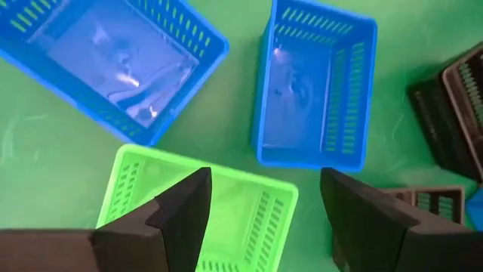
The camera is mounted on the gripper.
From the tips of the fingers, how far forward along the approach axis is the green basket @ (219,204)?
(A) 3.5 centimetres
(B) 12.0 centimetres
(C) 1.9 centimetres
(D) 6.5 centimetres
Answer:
(B)
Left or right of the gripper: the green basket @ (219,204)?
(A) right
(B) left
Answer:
(B)
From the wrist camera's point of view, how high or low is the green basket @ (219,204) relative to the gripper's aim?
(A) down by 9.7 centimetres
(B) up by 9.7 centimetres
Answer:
(A)
